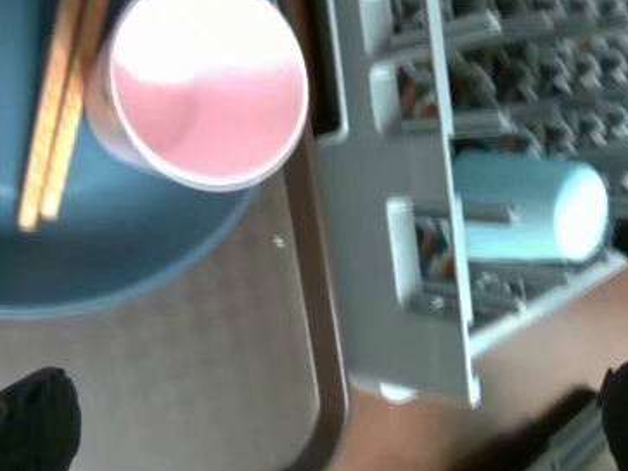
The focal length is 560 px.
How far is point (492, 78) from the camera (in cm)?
42.7
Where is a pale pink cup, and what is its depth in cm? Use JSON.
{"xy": [199, 85], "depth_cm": 24.9}
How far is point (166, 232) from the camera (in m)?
0.25
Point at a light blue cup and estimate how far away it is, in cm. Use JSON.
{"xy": [552, 189], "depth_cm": 32.2}
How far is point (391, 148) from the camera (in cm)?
29.2
